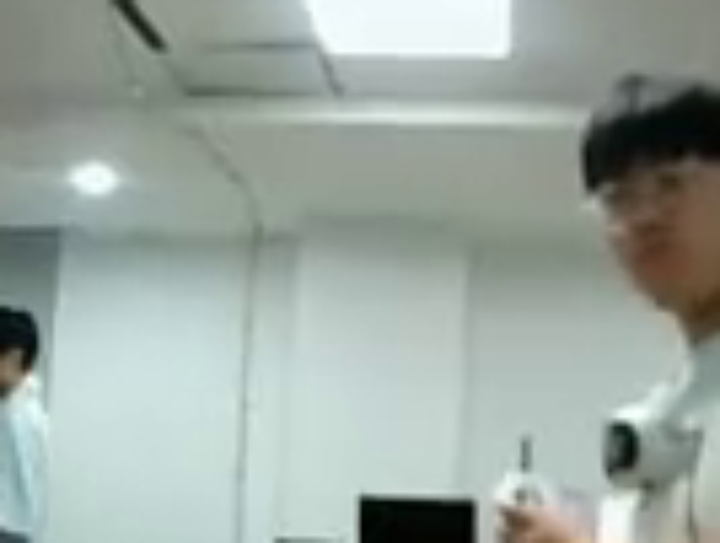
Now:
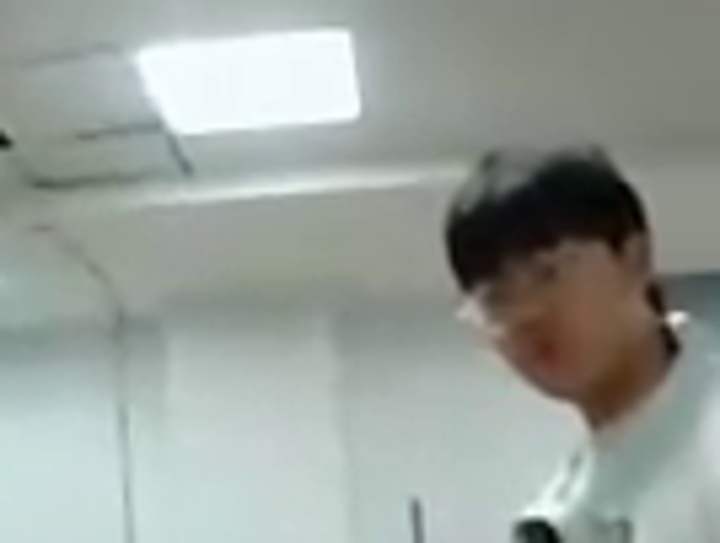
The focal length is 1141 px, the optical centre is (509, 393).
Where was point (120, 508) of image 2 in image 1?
[237, 415]
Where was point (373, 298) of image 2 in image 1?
[508, 236]
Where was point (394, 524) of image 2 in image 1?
[502, 457]
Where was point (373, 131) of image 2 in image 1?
[521, 70]
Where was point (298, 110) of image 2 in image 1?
[450, 42]
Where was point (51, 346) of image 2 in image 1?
[185, 251]
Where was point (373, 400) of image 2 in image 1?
[497, 336]
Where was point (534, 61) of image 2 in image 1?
[683, 17]
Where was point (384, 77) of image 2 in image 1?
[535, 19]
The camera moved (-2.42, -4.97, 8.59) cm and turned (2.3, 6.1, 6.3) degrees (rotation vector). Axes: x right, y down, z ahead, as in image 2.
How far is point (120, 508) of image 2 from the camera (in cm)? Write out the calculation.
Same point in image 1: (237, 415)
Lens distortion: too large to triangulate
Depth ≈ 511.9 cm
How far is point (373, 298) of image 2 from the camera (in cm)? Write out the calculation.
Same point in image 1: (508, 236)
Lens distortion: small
Without the rotation = (508, 236) rotated by (-2.3, -6.1, -6.3) degrees = (372, 289)
Shift in y = 289 - 298 = -9 px, too small to triangulate
Depth ≈ 540.1 cm
